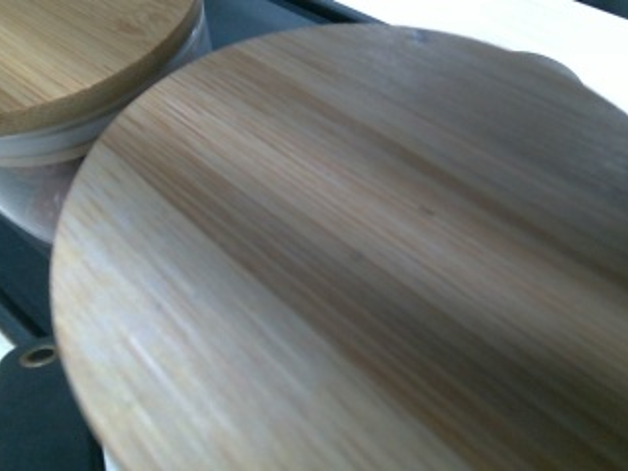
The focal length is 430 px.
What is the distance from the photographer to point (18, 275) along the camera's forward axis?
0.144 metres

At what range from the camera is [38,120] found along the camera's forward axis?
0.065 m

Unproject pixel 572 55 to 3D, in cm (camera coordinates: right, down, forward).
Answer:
(14.1, -9.8, 23.6)

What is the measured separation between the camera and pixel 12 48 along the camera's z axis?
70 millimetres

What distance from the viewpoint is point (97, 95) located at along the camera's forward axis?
2.65 inches

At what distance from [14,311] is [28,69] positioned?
95 mm

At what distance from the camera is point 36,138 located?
68 millimetres

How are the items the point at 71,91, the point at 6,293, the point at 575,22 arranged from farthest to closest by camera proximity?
the point at 575,22, the point at 6,293, the point at 71,91

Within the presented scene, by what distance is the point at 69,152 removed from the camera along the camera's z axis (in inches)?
2.96

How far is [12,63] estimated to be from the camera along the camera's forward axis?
68mm

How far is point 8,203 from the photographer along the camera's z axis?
0.295 ft

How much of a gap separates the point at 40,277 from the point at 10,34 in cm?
9.8

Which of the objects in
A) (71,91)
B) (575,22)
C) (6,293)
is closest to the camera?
(71,91)

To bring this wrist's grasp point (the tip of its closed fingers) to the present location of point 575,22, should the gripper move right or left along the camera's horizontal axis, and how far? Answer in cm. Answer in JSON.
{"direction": "right", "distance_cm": 14.8}

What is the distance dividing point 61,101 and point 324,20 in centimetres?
18.5

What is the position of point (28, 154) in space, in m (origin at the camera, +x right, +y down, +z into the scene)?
(-0.050, -0.014, 0.072)

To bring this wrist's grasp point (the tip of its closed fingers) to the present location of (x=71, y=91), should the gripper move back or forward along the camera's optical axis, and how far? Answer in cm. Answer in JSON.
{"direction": "back", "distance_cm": 4.7}

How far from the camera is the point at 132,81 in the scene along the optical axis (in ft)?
0.230

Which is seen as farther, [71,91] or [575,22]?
[575,22]

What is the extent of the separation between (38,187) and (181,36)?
0.135 feet

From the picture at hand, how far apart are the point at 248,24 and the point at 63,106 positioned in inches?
7.05

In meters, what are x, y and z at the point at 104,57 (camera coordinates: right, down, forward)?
(-0.035, -0.030, 0.069)

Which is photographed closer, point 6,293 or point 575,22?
point 6,293

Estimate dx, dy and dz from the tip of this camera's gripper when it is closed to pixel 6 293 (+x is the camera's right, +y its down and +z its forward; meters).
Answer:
(-0.108, 0.013, 0.026)
